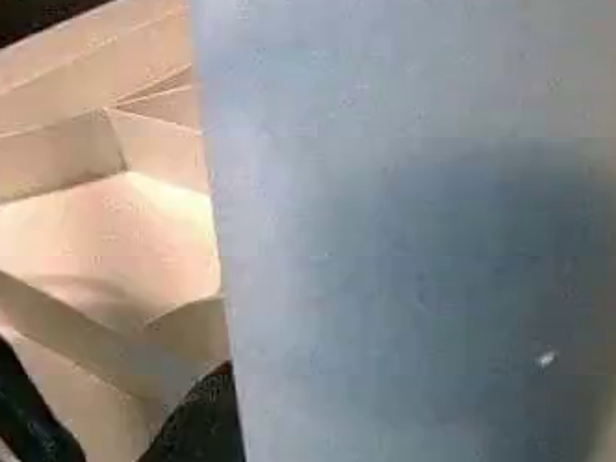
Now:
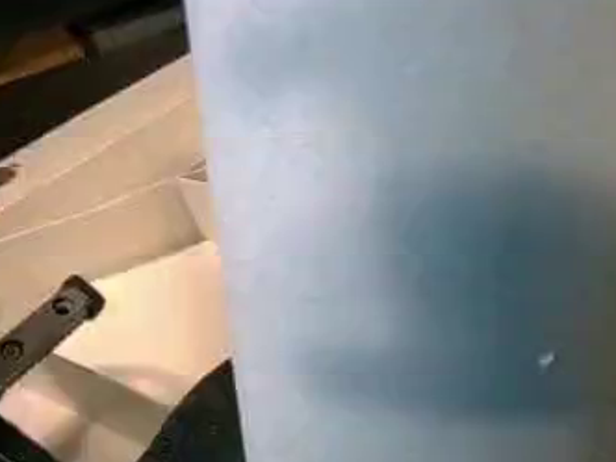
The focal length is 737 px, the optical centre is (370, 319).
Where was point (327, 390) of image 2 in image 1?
moved
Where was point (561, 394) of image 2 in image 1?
on the gripper
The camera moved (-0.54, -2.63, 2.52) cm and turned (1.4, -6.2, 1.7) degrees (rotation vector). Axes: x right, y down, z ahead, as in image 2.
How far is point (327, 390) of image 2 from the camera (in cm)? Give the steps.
Same point in image 1: it moved, so can't triangulate
Estimated depth ≈ 5.7 cm
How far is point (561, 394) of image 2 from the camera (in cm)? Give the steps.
Same point in image 1: it moves with the camera, so can't triangulate
Estimated depth ≈ 5.5 cm
